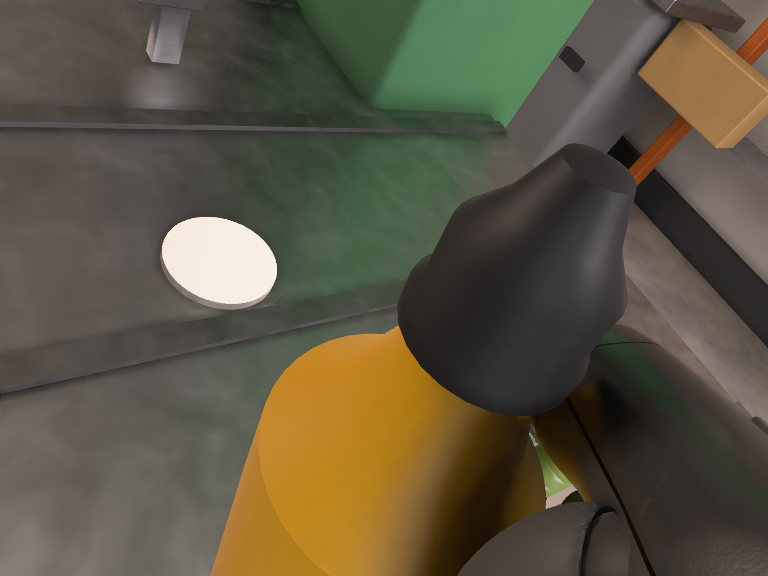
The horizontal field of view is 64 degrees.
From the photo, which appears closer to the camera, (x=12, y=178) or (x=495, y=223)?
(x=495, y=223)

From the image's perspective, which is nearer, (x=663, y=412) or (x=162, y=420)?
(x=663, y=412)

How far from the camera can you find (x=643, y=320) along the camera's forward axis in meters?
0.79

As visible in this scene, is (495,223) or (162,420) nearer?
(495,223)

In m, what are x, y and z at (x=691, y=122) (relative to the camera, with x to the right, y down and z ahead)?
(1.165, -0.627, 2.311)

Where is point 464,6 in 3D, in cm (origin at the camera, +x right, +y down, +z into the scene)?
(10.1, -35.3, 76.6)

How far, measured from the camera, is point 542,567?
0.296 feet

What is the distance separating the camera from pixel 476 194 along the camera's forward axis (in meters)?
0.81

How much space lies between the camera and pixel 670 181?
10.323ft

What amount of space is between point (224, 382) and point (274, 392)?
34.5 centimetres

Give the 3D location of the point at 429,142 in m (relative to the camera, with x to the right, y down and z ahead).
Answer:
(0.063, -0.200, 0.839)

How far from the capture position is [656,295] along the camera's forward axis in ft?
8.94

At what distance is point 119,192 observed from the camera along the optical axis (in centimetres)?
54.3

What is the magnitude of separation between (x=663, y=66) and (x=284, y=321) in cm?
235.1

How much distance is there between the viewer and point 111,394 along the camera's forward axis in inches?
16.68

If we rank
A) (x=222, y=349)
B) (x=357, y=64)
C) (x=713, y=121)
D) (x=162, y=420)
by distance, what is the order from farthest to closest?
(x=713, y=121), (x=357, y=64), (x=222, y=349), (x=162, y=420)

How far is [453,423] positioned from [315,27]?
893mm

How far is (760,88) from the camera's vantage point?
2119 millimetres

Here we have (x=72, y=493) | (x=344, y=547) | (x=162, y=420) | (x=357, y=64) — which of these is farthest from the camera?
(x=357, y=64)

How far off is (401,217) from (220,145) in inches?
8.37

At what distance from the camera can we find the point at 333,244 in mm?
621

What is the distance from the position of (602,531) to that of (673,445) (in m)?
0.02

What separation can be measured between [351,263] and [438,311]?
51.8 centimetres
